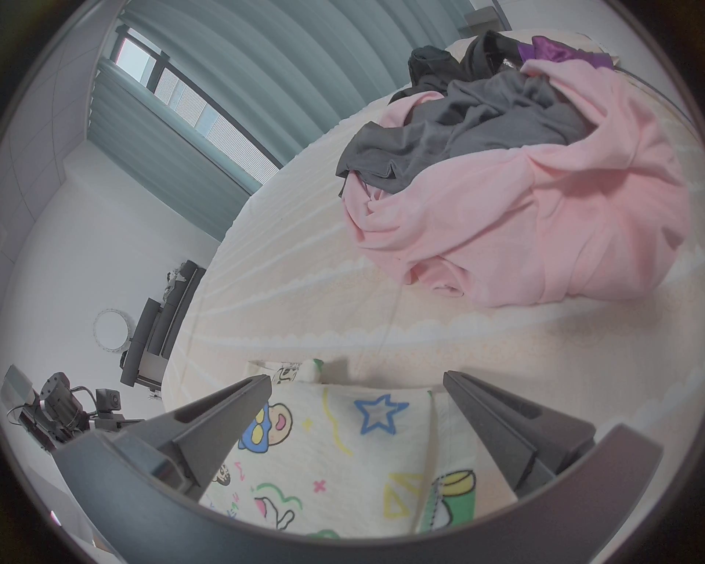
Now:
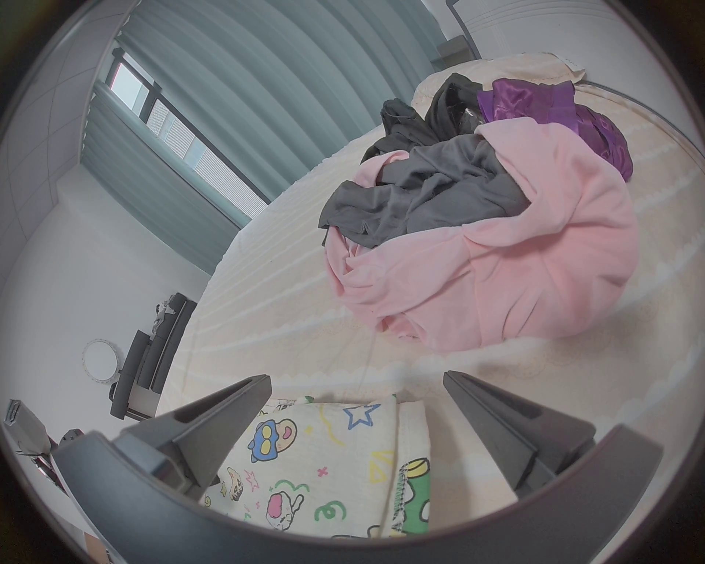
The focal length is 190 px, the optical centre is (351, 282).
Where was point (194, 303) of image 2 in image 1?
[204, 270]
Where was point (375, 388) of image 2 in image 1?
[400, 351]
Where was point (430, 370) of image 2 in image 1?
[472, 332]
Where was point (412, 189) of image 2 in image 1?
[450, 125]
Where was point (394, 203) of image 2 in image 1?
[429, 137]
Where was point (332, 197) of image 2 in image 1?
[354, 139]
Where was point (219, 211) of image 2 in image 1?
[230, 177]
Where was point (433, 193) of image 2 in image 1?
[480, 120]
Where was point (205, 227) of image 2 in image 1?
[216, 194]
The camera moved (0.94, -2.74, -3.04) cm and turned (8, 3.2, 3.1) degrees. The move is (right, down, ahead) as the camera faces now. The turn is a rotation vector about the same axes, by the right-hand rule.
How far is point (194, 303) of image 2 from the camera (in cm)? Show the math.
Same point in image 1: (204, 270)
Lens distortion: too large to triangulate
Depth ≈ 200.4 cm
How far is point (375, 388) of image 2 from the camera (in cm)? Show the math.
Same point in image 1: (400, 351)
Lens distortion: too large to triangulate
Depth ≈ 15.1 cm
